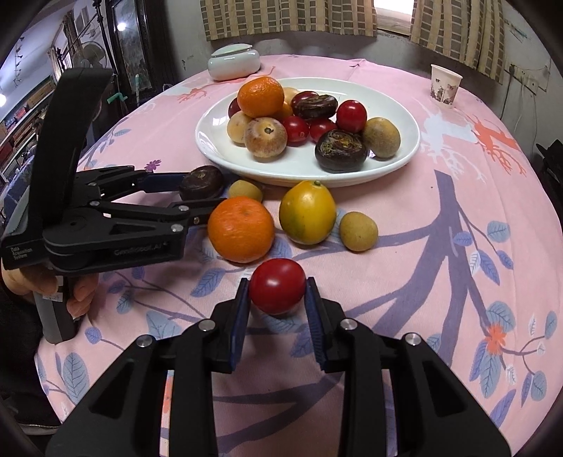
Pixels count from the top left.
Which has more distance from the camera: the red tomato at x=277, y=285 or the pink flowered tablecloth at x=457, y=229?
a. the pink flowered tablecloth
b. the red tomato
-> a
What is the depth value of the dark purple fruit at x=201, y=182?
a. 9 centimetres
b. 4 centimetres
c. 18 centimetres
d. 2 centimetres
-> c
Need to know the nearer one: the white lidded dish at x=233, y=61 or the yellow-green citrus at x=308, y=211.
a. the white lidded dish
b. the yellow-green citrus
-> b
how wide would u say the red tomato at x=277, y=285 is
a. 3 centimetres
b. 4 centimetres
-> a
